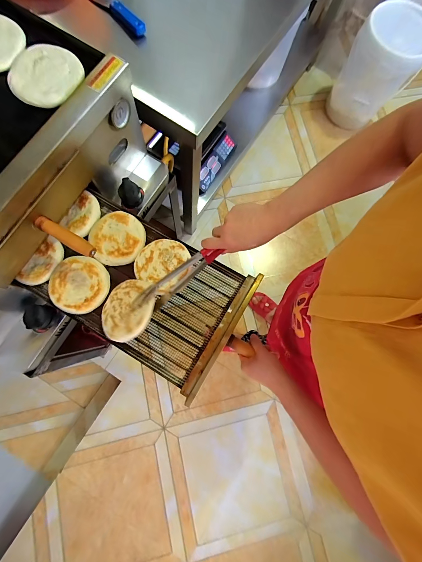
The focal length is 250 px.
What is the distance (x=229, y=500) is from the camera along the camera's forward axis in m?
1.111

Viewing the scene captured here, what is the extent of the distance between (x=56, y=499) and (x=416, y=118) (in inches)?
66.33

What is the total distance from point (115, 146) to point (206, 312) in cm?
46.0

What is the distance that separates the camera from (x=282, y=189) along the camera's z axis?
4.667 feet

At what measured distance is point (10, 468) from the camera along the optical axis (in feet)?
3.969

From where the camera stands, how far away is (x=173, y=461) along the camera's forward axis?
3.772ft

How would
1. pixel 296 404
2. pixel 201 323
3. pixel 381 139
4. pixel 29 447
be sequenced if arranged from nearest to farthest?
pixel 381 139
pixel 296 404
pixel 201 323
pixel 29 447

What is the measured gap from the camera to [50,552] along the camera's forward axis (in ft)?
3.468

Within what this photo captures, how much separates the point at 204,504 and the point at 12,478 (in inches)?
36.81

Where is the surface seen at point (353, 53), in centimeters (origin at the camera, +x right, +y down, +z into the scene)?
(76.3, -122.1, 132.1)

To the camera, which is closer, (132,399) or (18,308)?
(18,308)

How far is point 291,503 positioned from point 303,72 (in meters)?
2.316

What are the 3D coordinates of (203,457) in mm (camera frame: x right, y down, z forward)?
(-32, 807, 1143)

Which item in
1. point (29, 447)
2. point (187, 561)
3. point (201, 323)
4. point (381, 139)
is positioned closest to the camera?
point (381, 139)

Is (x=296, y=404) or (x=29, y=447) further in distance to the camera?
(x=29, y=447)

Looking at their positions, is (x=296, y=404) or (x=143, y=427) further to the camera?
(x=143, y=427)

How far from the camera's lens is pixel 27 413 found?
120.8 centimetres

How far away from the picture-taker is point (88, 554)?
1.064 meters

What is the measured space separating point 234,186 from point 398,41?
946 mm

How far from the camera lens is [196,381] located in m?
0.467

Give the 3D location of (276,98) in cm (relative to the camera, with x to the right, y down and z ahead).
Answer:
(40.8, -112.9, 152.5)

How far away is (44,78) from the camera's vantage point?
44.6 cm

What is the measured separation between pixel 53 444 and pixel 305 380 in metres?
1.298
